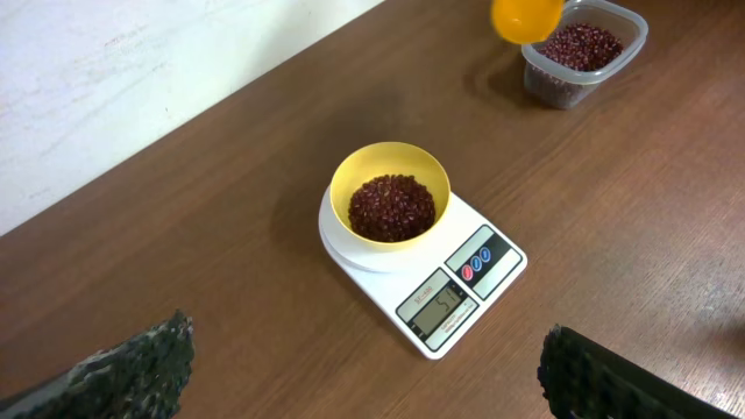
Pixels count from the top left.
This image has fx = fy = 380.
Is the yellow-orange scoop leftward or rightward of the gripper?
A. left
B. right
B
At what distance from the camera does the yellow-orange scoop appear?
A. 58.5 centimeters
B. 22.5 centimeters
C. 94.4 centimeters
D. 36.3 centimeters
D
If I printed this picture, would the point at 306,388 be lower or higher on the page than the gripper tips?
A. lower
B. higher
A
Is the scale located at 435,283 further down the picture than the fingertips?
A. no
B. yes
A
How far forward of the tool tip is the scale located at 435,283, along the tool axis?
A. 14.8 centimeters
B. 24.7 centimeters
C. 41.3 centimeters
B
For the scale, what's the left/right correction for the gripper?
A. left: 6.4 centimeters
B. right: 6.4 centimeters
B
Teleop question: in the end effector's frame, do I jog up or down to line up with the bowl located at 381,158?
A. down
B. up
A
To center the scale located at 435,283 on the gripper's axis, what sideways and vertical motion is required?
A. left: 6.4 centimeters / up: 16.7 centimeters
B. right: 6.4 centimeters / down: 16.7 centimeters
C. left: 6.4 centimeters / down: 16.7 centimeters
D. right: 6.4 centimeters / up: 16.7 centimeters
B
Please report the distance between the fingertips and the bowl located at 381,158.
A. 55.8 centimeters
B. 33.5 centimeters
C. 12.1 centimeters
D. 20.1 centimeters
B
